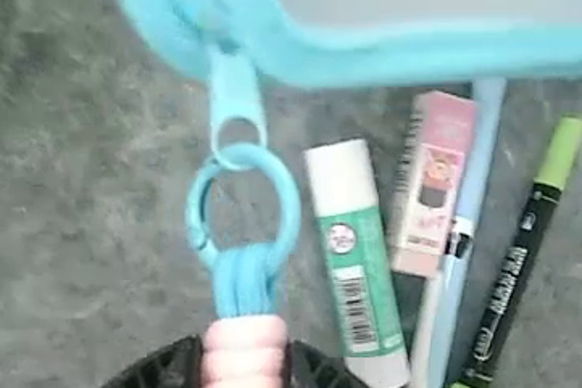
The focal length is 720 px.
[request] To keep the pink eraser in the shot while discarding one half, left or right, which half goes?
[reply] Left
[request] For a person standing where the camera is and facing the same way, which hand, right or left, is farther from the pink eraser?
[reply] Left
